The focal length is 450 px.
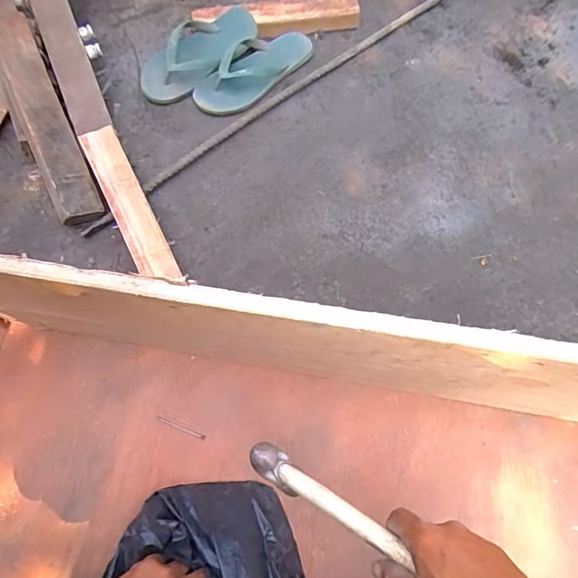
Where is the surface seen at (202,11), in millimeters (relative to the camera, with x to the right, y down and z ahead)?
(-172, -554, 904)

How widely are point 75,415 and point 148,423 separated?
104 millimetres

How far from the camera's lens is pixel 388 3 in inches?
36.81

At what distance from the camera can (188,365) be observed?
0.62 metres

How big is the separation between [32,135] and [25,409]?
17.78 inches

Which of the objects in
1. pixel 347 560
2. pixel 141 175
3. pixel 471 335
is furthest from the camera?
pixel 141 175

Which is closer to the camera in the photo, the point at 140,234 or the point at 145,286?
the point at 145,286

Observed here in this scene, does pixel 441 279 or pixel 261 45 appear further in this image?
pixel 261 45

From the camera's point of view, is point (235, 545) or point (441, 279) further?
point (441, 279)

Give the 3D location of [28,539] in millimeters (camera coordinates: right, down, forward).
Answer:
(-320, 308, 557)

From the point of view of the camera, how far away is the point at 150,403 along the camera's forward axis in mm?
604

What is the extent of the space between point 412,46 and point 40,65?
723 mm

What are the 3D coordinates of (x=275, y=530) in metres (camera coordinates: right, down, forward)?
(-0.015, 0.279, 0.521)

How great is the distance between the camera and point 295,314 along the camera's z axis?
38.7 cm

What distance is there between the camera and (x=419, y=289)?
0.74 m

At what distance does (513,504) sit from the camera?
558mm

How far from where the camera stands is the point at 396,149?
0.83 metres

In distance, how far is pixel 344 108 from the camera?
867 mm

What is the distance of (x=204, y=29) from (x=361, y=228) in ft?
1.75

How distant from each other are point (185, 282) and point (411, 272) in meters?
0.46

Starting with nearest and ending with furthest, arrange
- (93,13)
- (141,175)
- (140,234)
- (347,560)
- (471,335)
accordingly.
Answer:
(471,335) < (347,560) < (140,234) < (141,175) < (93,13)

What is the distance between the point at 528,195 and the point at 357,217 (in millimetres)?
307

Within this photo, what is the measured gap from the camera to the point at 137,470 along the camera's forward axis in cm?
57.5
